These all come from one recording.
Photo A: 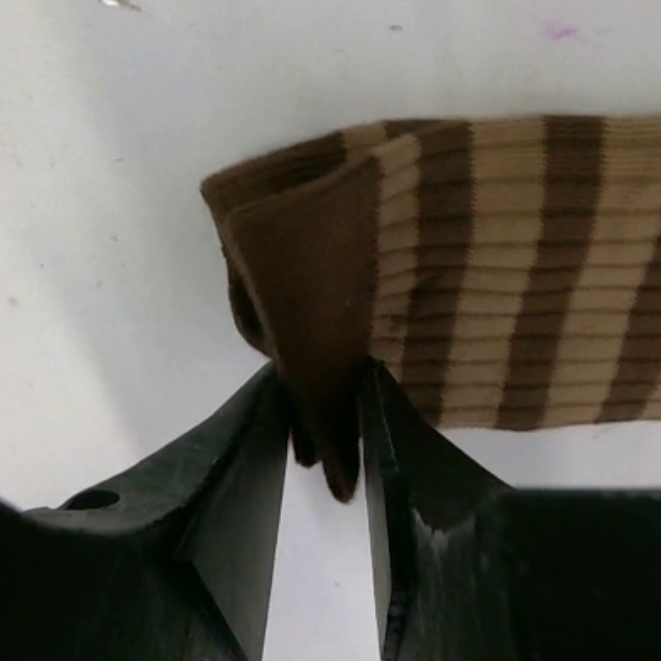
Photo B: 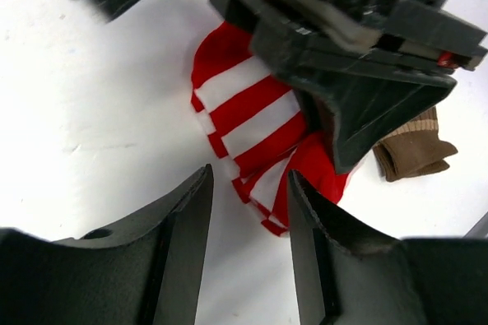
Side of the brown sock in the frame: right.
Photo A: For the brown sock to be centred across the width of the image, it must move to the left.
